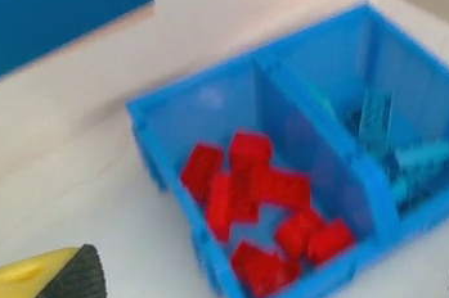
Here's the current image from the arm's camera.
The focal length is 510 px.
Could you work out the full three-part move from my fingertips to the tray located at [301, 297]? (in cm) 2.3 centimetres right / 26.7 centimetres down / 23.0 centimetres forward.
